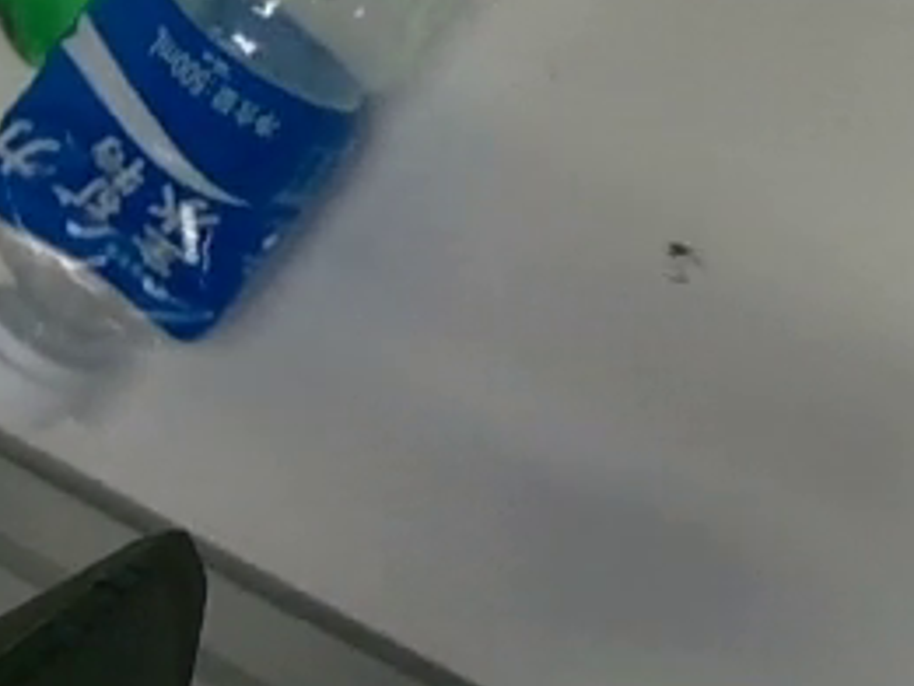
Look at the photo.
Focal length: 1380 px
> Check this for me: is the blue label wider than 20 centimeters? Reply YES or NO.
NO
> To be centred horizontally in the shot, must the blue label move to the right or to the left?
right
